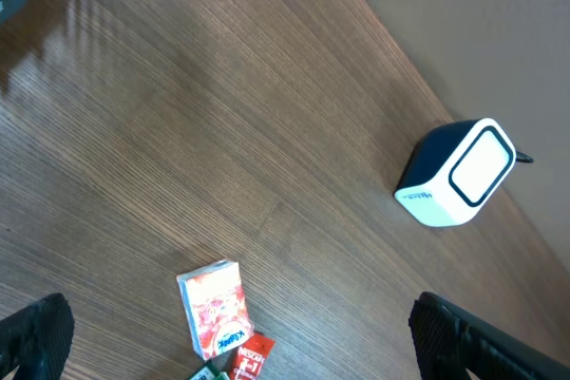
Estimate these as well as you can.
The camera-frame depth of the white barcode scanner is 391mm.
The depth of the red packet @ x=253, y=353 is 335mm.
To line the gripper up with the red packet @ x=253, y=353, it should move 9mm right and 219mm down.
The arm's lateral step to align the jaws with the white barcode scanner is 253mm right.
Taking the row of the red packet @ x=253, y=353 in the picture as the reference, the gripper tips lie above it.
